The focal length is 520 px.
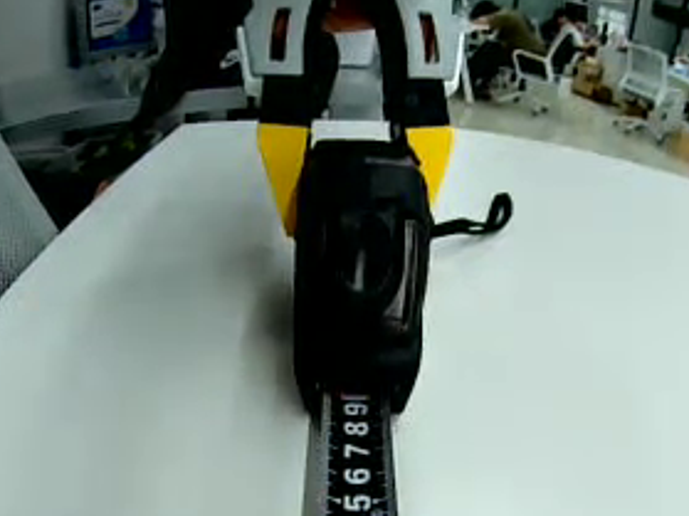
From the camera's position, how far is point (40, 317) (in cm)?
24.2

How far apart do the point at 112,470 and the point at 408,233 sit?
13.2cm

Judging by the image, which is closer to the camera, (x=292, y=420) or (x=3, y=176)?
(x=292, y=420)

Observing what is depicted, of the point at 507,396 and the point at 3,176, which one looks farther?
the point at 3,176

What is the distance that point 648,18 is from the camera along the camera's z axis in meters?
4.525

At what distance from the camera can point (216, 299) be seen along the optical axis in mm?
255

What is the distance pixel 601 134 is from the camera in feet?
11.645

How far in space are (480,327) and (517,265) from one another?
2.89 inches

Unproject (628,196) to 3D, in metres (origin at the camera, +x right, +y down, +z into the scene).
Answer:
(0.265, -0.072, 0.446)

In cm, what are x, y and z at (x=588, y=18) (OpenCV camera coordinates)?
(248.9, -271.8, 476.1)

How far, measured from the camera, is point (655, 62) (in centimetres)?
372.7

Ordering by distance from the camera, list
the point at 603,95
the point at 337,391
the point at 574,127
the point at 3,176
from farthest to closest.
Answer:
the point at 603,95 > the point at 574,127 > the point at 3,176 > the point at 337,391

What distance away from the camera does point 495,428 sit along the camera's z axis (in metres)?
0.185

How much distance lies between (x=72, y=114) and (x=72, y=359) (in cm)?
115.4

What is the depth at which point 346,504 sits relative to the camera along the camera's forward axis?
0.137 metres

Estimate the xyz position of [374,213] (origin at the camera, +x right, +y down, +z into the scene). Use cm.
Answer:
(1.0, -1.5, 17.3)

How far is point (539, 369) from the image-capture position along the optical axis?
0.712ft

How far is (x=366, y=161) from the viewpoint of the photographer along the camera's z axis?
18.3 cm

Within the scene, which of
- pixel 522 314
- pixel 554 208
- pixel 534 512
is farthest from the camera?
pixel 554 208

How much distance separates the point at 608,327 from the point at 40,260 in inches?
13.28

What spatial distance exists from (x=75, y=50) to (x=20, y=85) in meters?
0.640

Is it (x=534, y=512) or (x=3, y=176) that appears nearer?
(x=534, y=512)

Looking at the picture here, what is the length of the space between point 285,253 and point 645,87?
466.2 centimetres
